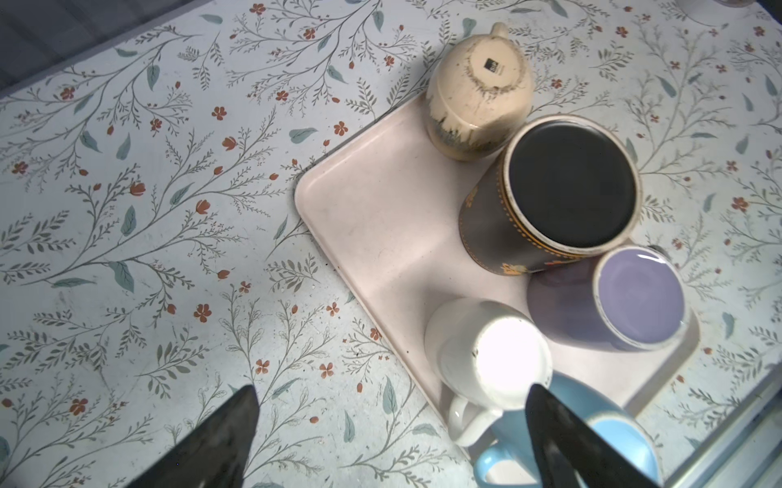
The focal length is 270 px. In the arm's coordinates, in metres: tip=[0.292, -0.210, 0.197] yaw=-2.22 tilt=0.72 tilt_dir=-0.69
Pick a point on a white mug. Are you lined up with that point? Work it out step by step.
White mug: at (484, 344)
Spot straight below the gripper: (384, 345)
Gap right in the image ≈ 0.063 m
Gap up in the image ≈ 0.009 m
Image right, in the arm's axes = (cos(yaw), sin(yaw)) = (cos(-2.22), sin(-2.22)) = (-0.605, -0.797)
Image up, in the arm's axes = (-sin(yaw), cos(yaw)) = (0.797, -0.605)
Move = gap right * image right + gap up * image up = 0.063 * (-0.605, -0.797) + 0.009 * (0.797, -0.605) = (-0.031, -0.056) m
Target = tip + move = (0.292, -0.210) + (-0.031, -0.056) = (0.261, -0.266) m
Distance to move = sqrt((-0.031)^2 + (-0.056)^2) = 0.064 m
Lined up (within 0.02 m)? 0.064 >= 0.02, so no
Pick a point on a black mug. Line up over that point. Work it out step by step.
Black mug: at (552, 205)
Spot straight below the gripper: (384, 345)
Gap right in the image ≈ 0.116 m
Gap up in the image ≈ 0.097 m
Image right, in the arm's axes = (cos(yaw), sin(yaw)) = (cos(-2.22), sin(-2.22)) = (-0.605, -0.797)
Image up, in the arm's axes = (-sin(yaw), cos(yaw)) = (0.797, -0.605)
Move = gap right * image right + gap up * image up = 0.116 * (-0.605, -0.797) + 0.097 * (0.797, -0.605) = (0.007, -0.151) m
Target = tip + move = (0.292, -0.210) + (0.007, -0.151) = (0.299, -0.361) m
Distance to move = sqrt(0.007^2 + (-0.151)^2) = 0.151 m
Lined up before moving (within 0.02 m)? 0.151 >= 0.02, so no
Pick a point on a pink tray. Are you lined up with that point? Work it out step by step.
Pink tray: at (381, 195)
Spot straight below the gripper: (384, 345)
Gap right in the image ≈ -0.005 m
Gap up in the image ≈ 0.148 m
Image right, in the arm's axes = (cos(yaw), sin(yaw)) = (cos(-2.22), sin(-2.22)) = (-0.605, -0.797)
Image up, in the arm's axes = (-sin(yaw), cos(yaw)) = (0.797, -0.605)
Move = gap right * image right + gap up * image up = -0.005 * (-0.605, -0.797) + 0.148 * (0.797, -0.605) = (0.121, -0.086) m
Target = tip + move = (0.292, -0.210) + (0.121, -0.086) = (0.413, -0.296) m
Distance to move = sqrt(0.121^2 + (-0.086)^2) = 0.148 m
Lined up (within 0.02 m)? 0.148 >= 0.02, so no
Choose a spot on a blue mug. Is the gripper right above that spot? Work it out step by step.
Blue mug: at (601, 414)
Spot straight below the gripper: (384, 345)
Gap right in the image ≈ 0.137 m
Gap up in the image ≈ -0.032 m
Image right, in the arm's axes = (cos(yaw), sin(yaw)) = (cos(-2.22), sin(-2.22)) = (-0.605, -0.797)
Image up, in the arm's axes = (-sin(yaw), cos(yaw)) = (0.797, -0.605)
Move = gap right * image right + gap up * image up = 0.137 * (-0.605, -0.797) + (-0.032) * (0.797, -0.605) = (-0.108, -0.090) m
Target = tip + move = (0.292, -0.210) + (-0.108, -0.090) = (0.184, -0.300) m
Distance to move = sqrt((-0.108)^2 + (-0.090)^2) = 0.141 m
Lined up (within 0.02 m)? 0.141 >= 0.02, so no
